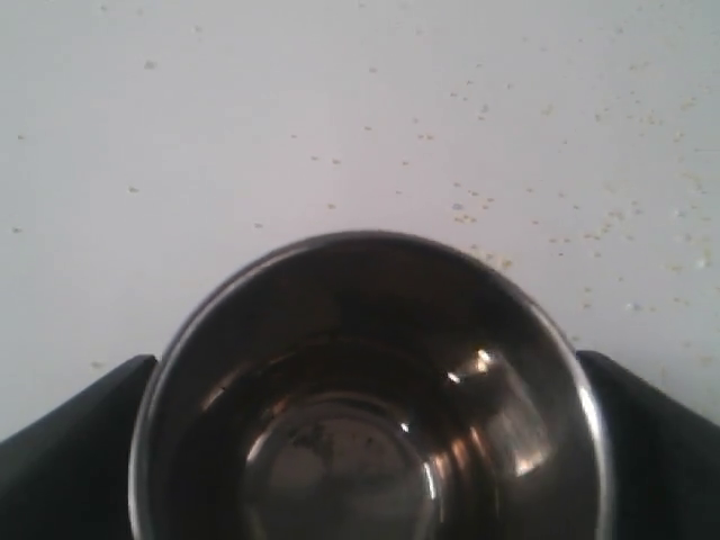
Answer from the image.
Tell me: point [396, 439] or point [351, 102], which is nearer the camera?

point [396, 439]

For this image, determine the depth of point [714, 298]. In m, please.

0.189

What's the distance to point [350, 50] from the camera position in m?

0.229

What is the distance between the camera and point [595, 155] in m?

0.215

If I'm looking through this camera, how far away is point [424, 53] in m?

0.233

Guess how far point [45, 74] is from the lens. In m, please.

0.204

What distance separates point [714, 298] from point [351, 102] in m?

0.145

